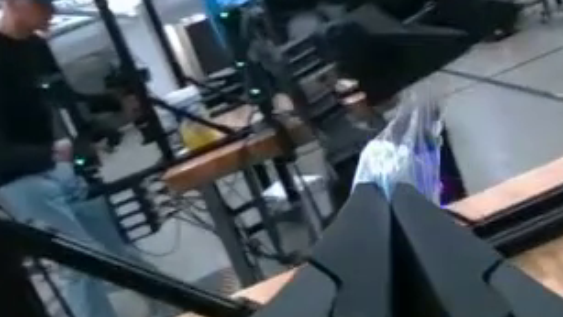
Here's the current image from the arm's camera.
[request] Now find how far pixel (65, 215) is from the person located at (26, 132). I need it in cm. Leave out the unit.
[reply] 32.5
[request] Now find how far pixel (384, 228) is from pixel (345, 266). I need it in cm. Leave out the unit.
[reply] 1.4
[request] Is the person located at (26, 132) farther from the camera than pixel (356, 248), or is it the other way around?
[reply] person located at (26, 132)
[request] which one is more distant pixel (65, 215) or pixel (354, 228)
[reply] pixel (65, 215)
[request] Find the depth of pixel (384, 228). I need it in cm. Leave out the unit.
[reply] 8.4
